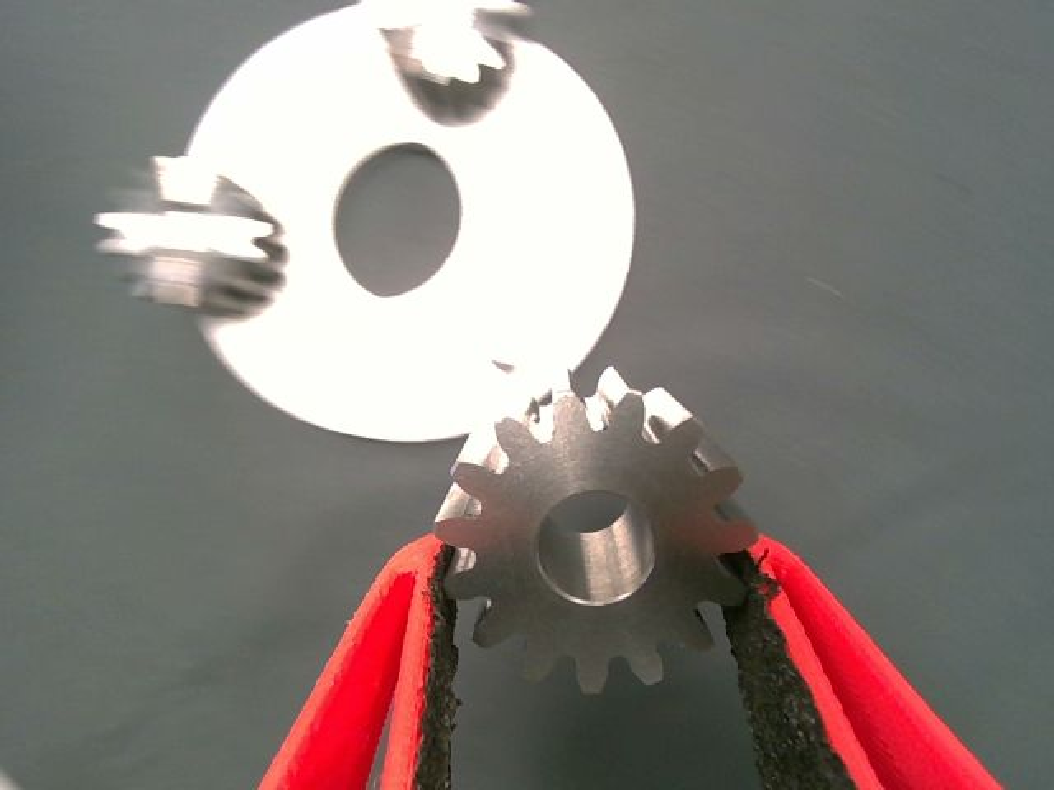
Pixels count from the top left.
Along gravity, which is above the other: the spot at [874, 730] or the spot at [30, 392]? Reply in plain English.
The spot at [874, 730] is higher.
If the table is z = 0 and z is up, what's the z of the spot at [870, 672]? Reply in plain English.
Its height is 125 millimetres.
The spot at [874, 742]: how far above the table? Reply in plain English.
It's 126 millimetres up.
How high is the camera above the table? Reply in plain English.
The camera is at 194 millimetres.
